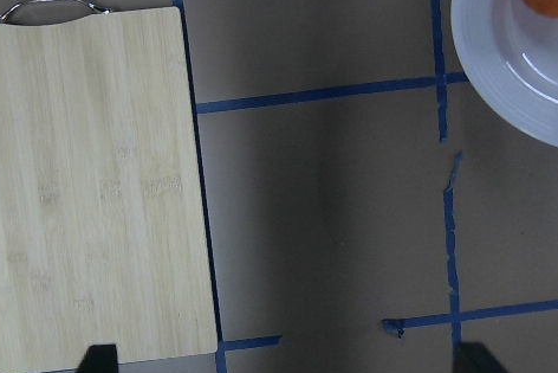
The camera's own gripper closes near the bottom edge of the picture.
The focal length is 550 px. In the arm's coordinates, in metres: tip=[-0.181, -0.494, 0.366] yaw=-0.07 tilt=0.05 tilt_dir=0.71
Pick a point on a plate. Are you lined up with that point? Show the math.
Plate: at (538, 69)
Going straight down, the gripper lands at: (241, 190)
Offset right in the image ≈ 0.225 m
Offset up in the image ≈ 0.101 m
Image right, in the arm's axes = (cos(yaw), sin(yaw)) = (cos(-0.07), sin(-0.07)) = (0.998, -0.070)
Image up, in the arm's axes = (-sin(yaw), cos(yaw)) = (0.070, 0.998)
Move = offset right × image right + offset up × image up = 0.225 × (0.998, -0.070) + 0.101 × (0.070, 0.998) = (0.232, 0.085) m
New position = tip + move = (-0.181, -0.494) + (0.232, 0.085) = (0.051, -0.409) m
Length of the move = √(0.232² + 0.085²) = 0.247 m
Lined up (within 0.02 m)? 0.247 ≥ 0.02, so no
